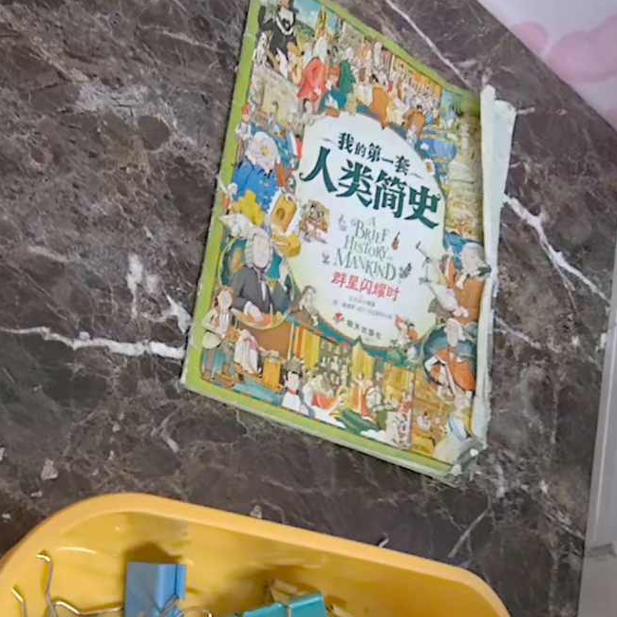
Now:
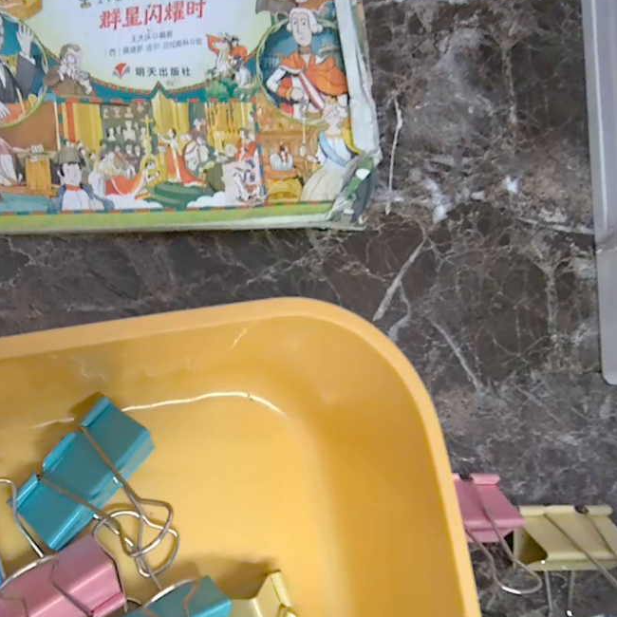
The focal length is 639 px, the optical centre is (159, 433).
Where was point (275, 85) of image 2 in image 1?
[430, 367]
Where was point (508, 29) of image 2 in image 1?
[560, 377]
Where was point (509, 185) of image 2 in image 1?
[542, 486]
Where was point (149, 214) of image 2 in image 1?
[334, 429]
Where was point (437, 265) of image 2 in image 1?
[492, 529]
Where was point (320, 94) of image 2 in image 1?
[455, 384]
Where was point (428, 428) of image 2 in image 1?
out of view
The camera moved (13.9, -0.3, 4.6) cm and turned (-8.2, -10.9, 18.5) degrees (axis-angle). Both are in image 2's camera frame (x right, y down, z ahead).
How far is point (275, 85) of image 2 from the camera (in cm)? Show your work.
Same point in image 1: (430, 367)
Lens distortion: small, but non-square pixels can throw off triangulation
Depth ≈ 26.2 cm
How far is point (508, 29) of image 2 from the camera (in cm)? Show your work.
Same point in image 1: (560, 377)
Lens distortion: small, but non-square pixels can throw off triangulation
Depth ≈ 30.8 cm
